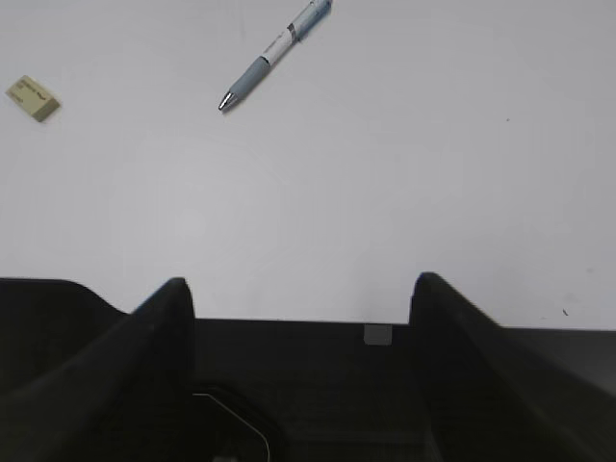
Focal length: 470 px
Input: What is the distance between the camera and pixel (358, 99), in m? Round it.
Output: That's 0.37m.
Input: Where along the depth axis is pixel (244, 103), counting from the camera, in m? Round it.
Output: It's about 0.37m away.
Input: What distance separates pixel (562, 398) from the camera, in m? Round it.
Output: About 0.07m from the camera.
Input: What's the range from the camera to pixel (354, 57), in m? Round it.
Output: Roughly 0.38m from the viewpoint.
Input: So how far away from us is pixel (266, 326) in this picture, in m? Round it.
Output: 0.32m, roughly.
